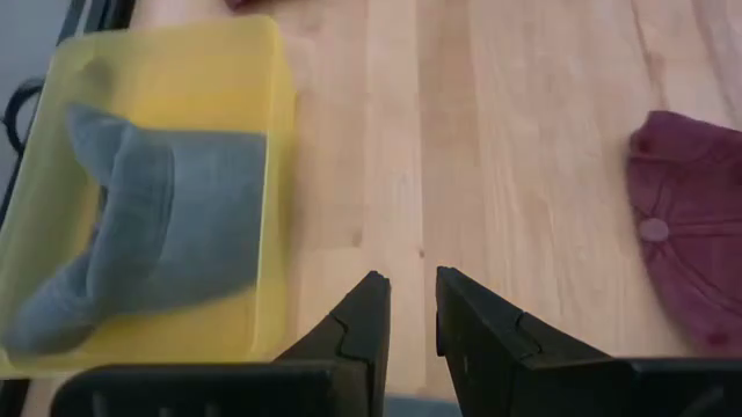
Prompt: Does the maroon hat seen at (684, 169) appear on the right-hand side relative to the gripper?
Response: Yep.

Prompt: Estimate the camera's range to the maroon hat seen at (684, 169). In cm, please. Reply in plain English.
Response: 25.3 cm from the camera.

